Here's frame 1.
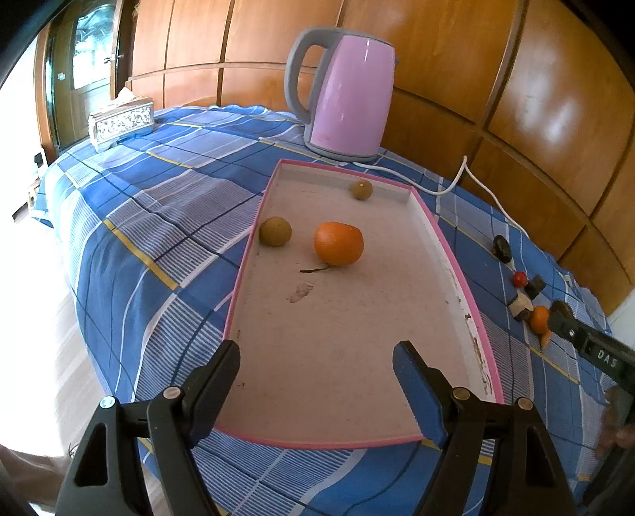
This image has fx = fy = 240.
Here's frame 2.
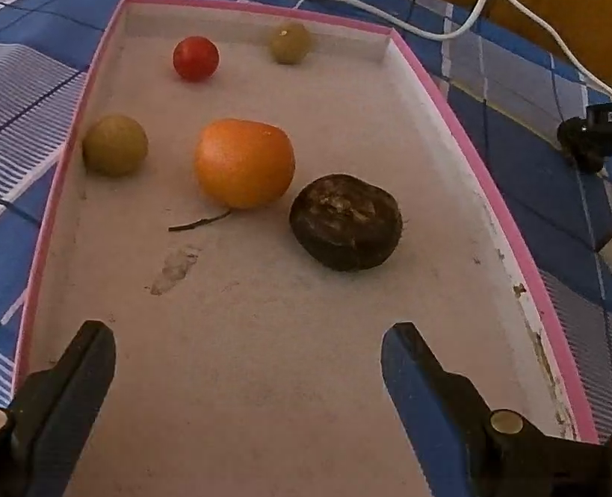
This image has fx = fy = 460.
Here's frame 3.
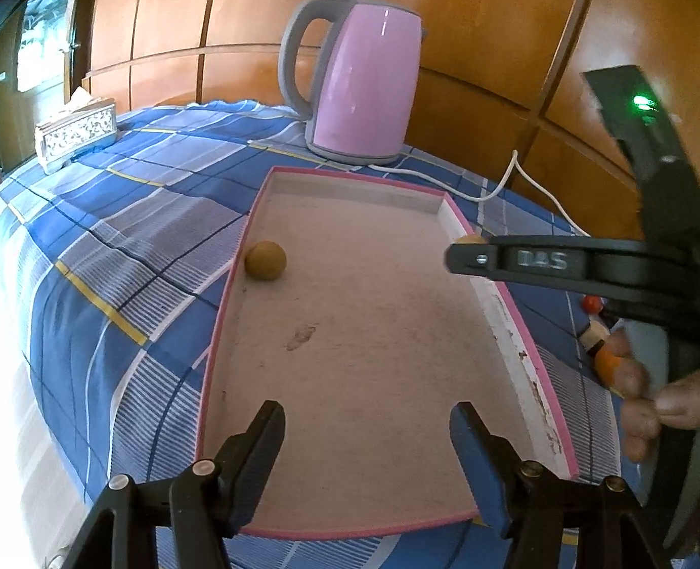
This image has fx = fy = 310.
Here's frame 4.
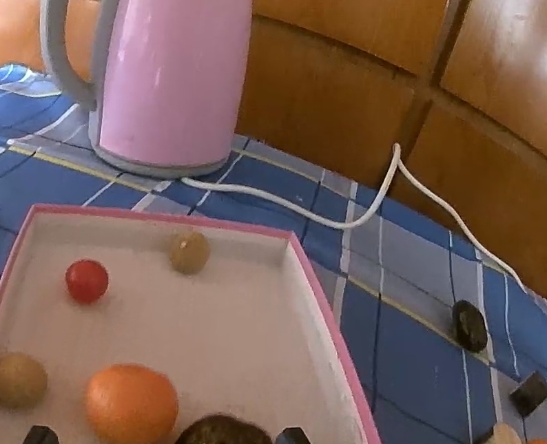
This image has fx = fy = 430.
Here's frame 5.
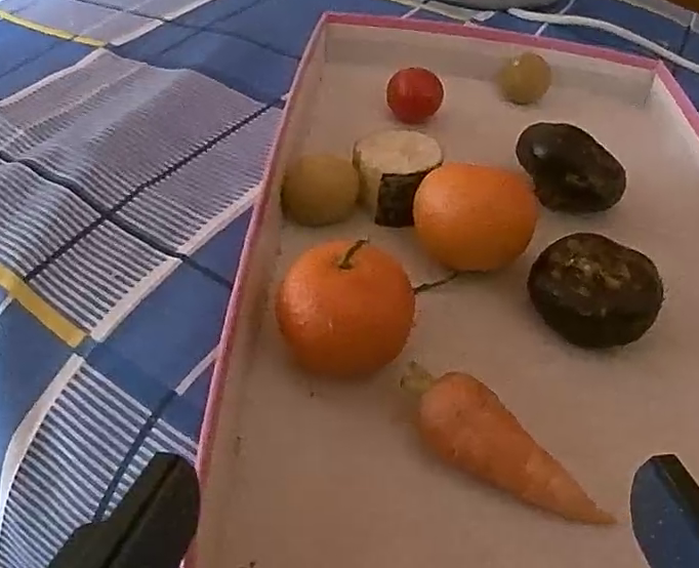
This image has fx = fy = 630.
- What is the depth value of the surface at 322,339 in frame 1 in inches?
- 6.6 inches.
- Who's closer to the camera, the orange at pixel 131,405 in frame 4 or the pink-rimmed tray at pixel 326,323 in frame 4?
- The orange.
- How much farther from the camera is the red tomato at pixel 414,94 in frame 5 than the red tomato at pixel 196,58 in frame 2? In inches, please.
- 1.7 inches.
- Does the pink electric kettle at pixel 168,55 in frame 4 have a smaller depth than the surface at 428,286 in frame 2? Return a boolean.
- False
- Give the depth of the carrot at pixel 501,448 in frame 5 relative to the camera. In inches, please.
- 6.2 inches.
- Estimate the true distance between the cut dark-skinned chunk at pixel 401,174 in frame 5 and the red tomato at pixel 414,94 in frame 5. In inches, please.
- 2.9 inches.
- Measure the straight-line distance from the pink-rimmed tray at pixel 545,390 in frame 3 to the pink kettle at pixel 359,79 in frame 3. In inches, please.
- 15.3 inches.
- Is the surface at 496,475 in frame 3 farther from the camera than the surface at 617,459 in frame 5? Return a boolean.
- False
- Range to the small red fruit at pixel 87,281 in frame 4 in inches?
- 8.9 inches.
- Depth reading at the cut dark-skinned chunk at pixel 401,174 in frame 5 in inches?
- 8.7 inches.
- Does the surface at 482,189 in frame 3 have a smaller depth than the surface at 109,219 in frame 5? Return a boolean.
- False
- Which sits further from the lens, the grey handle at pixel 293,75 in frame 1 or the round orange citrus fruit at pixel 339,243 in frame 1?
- The grey handle.
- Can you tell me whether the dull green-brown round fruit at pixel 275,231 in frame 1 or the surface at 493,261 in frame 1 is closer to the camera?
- The dull green-brown round fruit at pixel 275,231 in frame 1.
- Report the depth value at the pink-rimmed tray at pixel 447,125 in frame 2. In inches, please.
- 9.5 inches.
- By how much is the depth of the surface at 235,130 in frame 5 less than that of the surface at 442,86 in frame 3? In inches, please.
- 6.9 inches.
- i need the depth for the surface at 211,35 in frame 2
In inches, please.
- 10.8 inches.
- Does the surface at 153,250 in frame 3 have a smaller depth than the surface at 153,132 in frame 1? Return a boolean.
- True
